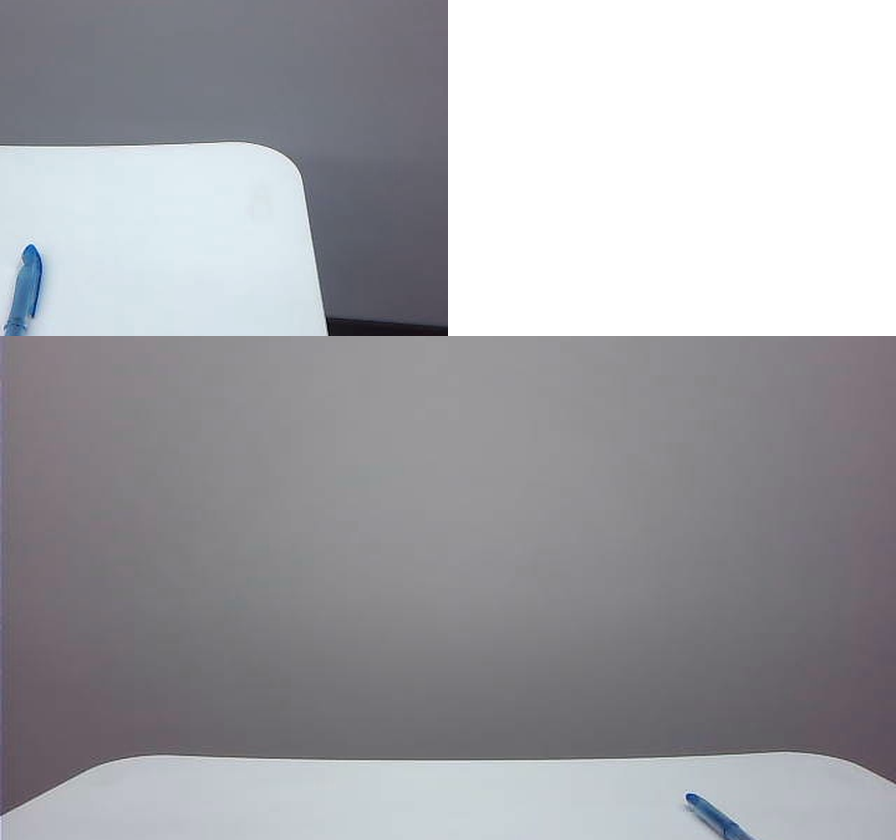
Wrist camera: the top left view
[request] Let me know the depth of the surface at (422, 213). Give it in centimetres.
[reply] Around 96.8 centimetres
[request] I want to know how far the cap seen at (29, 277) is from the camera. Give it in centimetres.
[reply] Around 35.9 centimetres
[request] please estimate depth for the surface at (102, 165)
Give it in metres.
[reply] Around 0.461 metres
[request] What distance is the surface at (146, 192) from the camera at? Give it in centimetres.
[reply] Around 43.7 centimetres
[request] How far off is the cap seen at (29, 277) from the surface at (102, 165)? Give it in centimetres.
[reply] Around 12.8 centimetres
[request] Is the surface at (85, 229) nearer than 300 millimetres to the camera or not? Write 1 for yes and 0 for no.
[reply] 0
